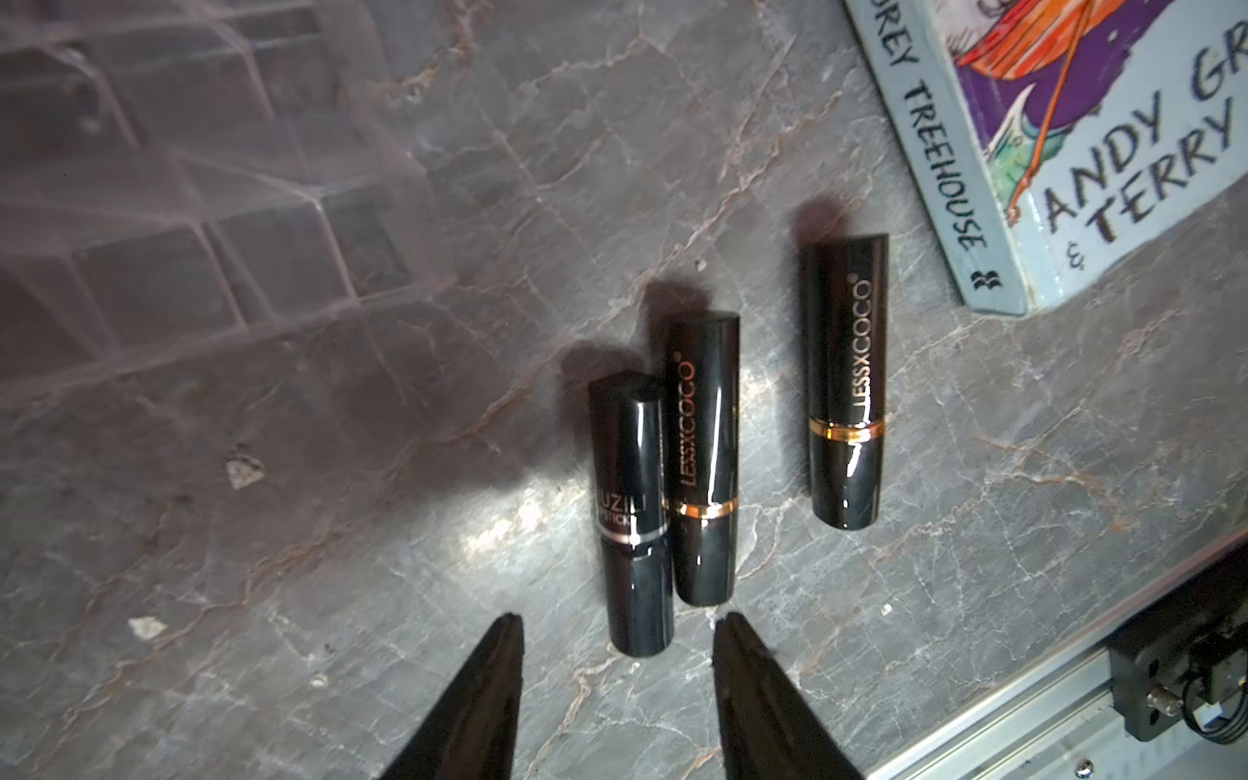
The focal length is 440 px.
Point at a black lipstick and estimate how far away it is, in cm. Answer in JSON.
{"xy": [626, 396], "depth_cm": 10.6}
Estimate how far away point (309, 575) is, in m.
0.12
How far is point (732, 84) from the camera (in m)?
0.11
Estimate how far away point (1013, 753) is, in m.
0.21
